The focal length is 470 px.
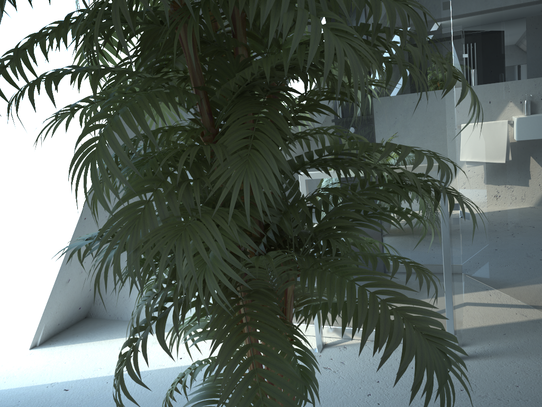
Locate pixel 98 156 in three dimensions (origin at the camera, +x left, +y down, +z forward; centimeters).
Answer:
(27, -7, 74)

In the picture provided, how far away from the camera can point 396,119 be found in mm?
2049

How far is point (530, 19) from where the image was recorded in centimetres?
219

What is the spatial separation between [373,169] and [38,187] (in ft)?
6.19

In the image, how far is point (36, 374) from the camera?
2.35 m

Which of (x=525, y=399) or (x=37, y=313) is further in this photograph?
(x=37, y=313)

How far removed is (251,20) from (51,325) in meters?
2.55

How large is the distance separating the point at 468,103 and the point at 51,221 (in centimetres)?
238

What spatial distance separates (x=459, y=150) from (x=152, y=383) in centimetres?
218

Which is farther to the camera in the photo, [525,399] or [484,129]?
[484,129]

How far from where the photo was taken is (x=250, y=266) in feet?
3.32

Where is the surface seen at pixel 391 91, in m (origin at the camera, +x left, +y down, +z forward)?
(-0.52, -0.48, 2.03)

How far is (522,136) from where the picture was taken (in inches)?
92.6

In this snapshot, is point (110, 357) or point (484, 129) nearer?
point (110, 357)

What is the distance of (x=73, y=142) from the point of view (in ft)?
7.25

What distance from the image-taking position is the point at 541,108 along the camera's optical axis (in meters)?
2.21

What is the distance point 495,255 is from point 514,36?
119 centimetres

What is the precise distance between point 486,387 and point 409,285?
0.52m

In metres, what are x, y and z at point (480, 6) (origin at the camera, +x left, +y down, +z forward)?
(-1.12, -1.06, 2.51)

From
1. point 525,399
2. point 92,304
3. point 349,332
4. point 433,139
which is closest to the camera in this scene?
point 525,399

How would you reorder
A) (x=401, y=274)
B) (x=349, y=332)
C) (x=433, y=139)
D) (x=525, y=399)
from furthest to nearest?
(x=349, y=332) > (x=401, y=274) > (x=433, y=139) > (x=525, y=399)

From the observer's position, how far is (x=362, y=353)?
7.20ft

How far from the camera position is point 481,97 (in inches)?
103
